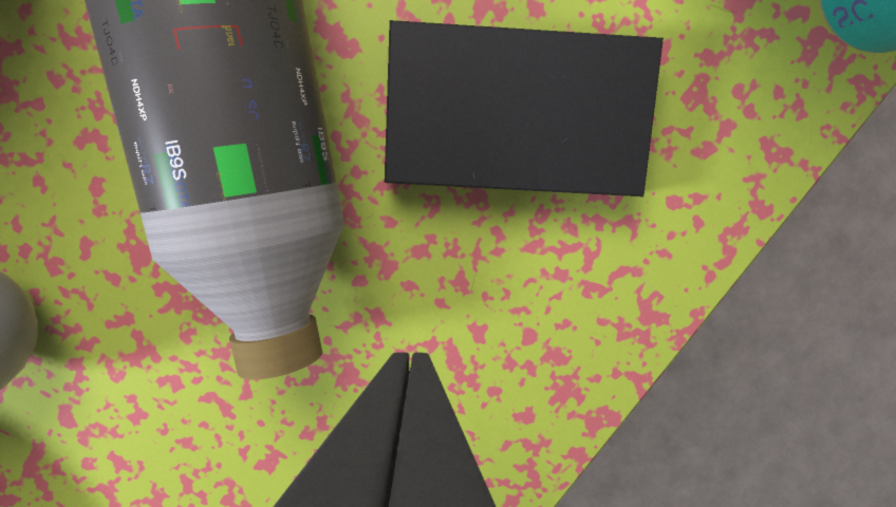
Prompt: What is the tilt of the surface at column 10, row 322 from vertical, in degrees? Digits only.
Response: 1

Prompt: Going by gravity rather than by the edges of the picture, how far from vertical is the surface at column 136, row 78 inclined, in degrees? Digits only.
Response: 69

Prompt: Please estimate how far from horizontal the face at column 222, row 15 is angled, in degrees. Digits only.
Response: 27

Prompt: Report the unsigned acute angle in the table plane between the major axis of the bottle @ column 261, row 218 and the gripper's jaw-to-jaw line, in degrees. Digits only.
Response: 81

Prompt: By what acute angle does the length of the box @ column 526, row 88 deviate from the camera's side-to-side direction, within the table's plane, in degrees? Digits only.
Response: 3

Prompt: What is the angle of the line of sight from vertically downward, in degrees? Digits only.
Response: 10

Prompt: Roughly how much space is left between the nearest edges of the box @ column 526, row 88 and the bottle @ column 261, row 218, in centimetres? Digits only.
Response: 1.8

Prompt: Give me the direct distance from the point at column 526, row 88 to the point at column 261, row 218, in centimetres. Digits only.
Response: 10.3

